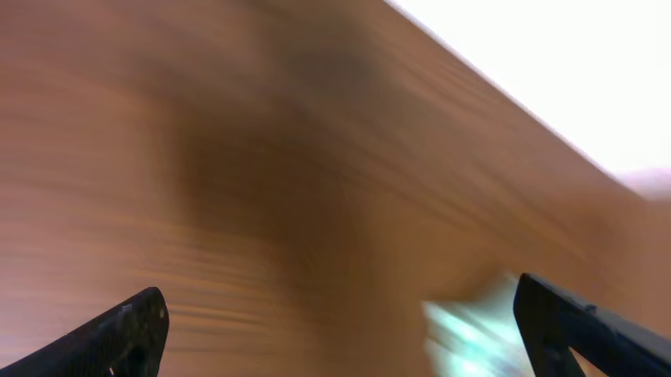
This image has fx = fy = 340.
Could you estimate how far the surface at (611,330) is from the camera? About 2.5 inches.
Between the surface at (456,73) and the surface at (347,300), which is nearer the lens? The surface at (347,300).
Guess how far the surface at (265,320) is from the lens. About 8.5 inches.
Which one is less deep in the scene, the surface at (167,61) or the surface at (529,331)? The surface at (529,331).
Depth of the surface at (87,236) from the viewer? About 6.6 inches.
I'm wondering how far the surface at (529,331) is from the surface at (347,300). About 6.9 inches.
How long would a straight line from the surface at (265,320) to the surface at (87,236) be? About 4.3 inches.
